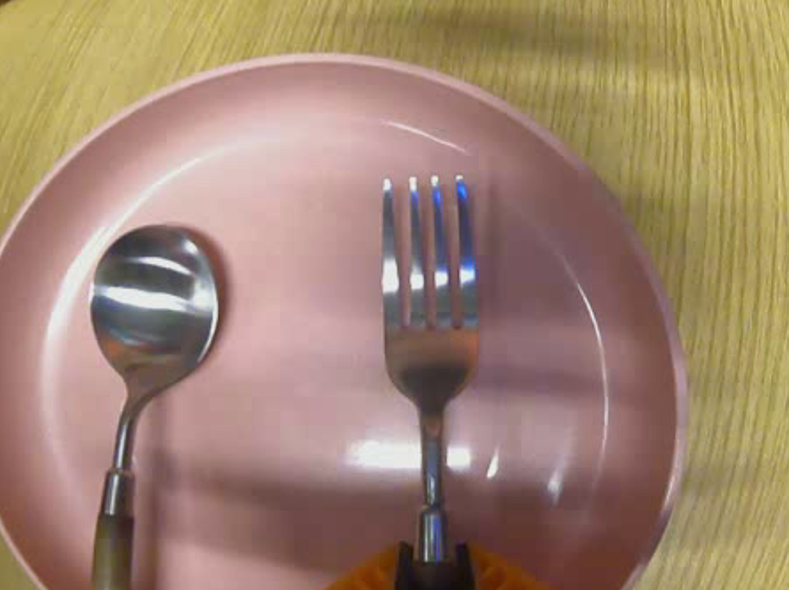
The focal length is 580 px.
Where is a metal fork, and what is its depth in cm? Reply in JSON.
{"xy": [426, 309], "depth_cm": 15.0}
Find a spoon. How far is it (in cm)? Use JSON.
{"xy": [149, 282], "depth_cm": 15.6}
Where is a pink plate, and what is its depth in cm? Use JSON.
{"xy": [252, 158], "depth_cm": 16.6}
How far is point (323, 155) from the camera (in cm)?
16.5
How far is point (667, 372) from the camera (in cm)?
13.4
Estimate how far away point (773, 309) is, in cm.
16.2
